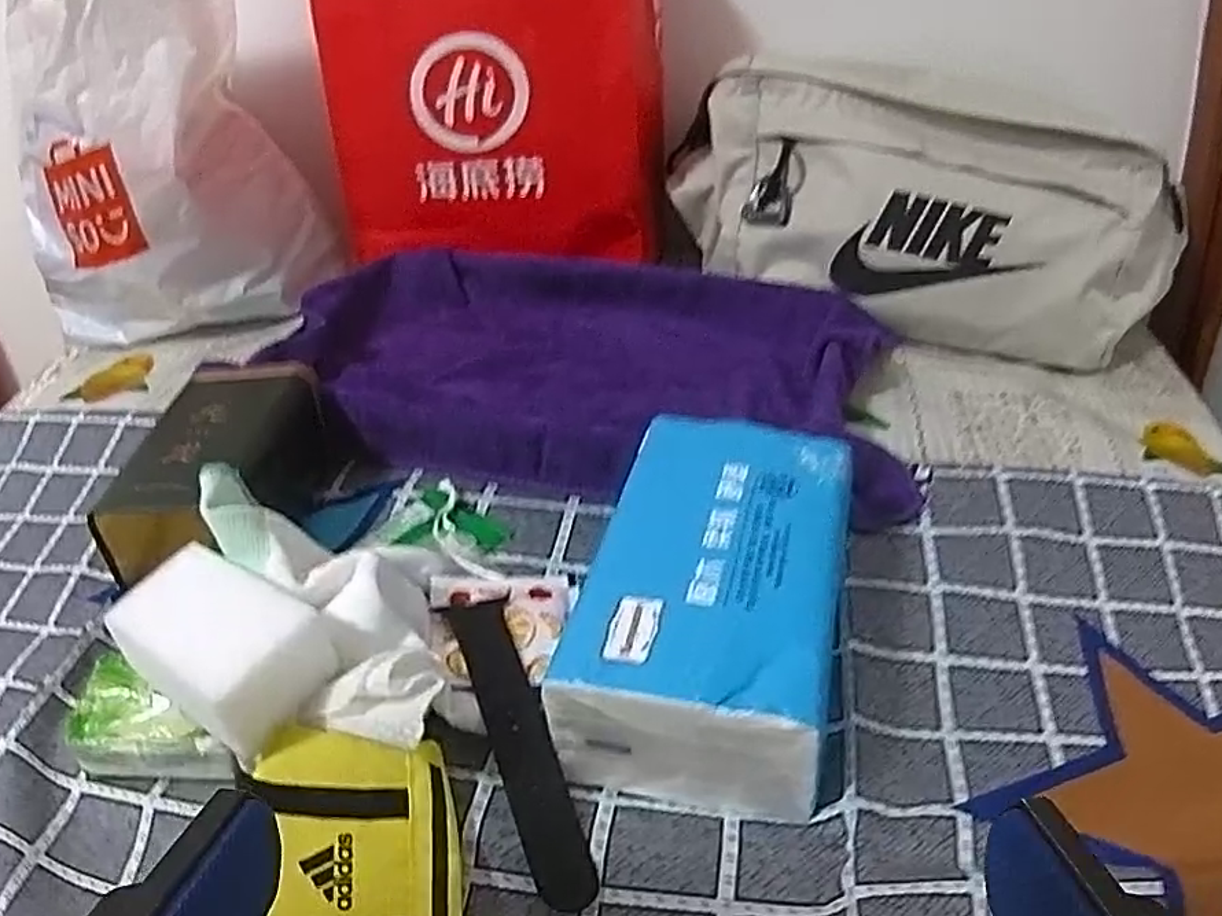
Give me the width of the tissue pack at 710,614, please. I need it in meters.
0.088 meters
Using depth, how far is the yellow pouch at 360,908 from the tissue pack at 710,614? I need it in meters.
0.146 meters
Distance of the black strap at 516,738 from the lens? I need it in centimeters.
28.9 centimeters
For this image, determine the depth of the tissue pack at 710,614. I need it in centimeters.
27.2 centimeters
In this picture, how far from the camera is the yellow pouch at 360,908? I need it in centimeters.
23.7 centimeters
